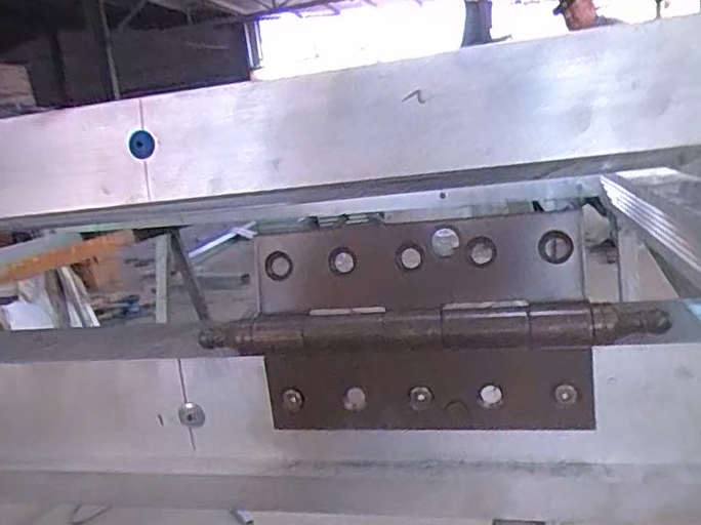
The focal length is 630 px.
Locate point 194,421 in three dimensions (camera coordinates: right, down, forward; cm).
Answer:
(-8.0, 8.2, 32.5)

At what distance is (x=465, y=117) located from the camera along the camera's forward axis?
26.0cm

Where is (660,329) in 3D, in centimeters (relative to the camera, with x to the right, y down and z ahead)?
(12.6, 2.7, 25.8)

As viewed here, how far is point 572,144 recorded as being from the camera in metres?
0.254

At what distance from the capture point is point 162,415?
0.328 m

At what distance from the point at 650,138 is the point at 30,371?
1.063 ft

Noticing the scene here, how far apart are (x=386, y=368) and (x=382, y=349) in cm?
1.0

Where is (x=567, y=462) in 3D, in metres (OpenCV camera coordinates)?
(0.096, 0.089, 0.281)

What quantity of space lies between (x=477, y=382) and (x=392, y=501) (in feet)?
0.225

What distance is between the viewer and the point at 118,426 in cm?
33.3

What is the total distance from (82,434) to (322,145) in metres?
0.203

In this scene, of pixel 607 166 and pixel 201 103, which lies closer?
pixel 607 166

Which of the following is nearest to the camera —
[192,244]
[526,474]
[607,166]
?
[607,166]

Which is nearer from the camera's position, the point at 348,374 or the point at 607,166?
the point at 607,166

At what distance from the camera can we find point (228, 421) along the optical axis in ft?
1.059

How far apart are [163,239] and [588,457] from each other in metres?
0.221

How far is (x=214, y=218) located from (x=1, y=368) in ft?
0.509

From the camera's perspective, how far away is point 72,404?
338 mm

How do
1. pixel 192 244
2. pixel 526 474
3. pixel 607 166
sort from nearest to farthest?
pixel 607 166
pixel 526 474
pixel 192 244

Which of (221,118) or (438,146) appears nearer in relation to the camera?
(438,146)

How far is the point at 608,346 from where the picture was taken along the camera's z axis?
0.264 metres

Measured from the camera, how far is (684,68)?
24.0cm

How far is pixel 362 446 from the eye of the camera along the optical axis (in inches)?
11.89
